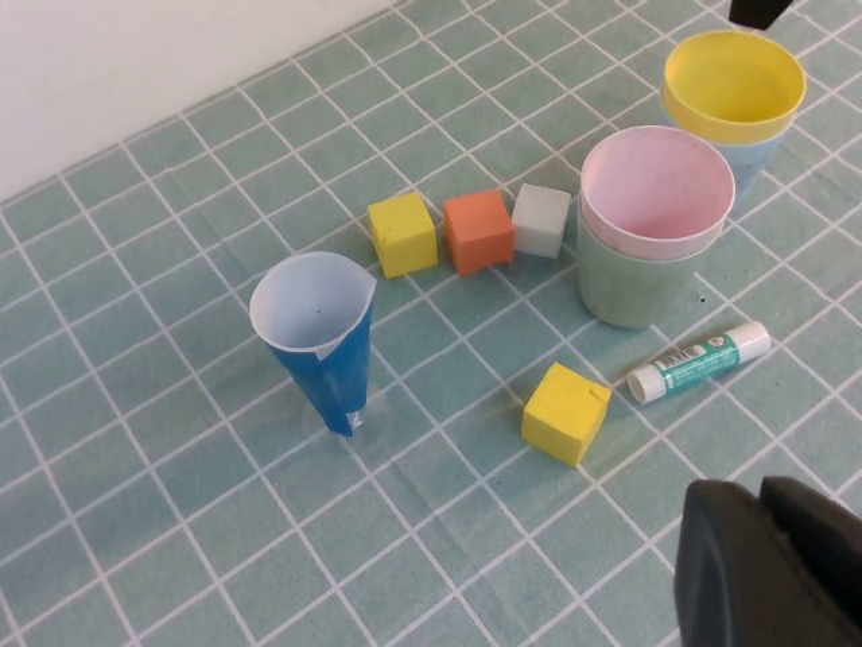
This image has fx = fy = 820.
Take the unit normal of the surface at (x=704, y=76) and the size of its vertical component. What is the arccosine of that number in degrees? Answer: 57
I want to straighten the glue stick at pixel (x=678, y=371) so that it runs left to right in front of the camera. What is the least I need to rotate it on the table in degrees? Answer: 24
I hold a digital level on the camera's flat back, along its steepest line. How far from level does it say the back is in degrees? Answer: 33
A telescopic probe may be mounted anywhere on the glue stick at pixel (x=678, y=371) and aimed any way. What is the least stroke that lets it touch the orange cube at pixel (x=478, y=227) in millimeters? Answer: 105
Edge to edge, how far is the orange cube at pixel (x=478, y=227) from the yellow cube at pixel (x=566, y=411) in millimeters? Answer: 94
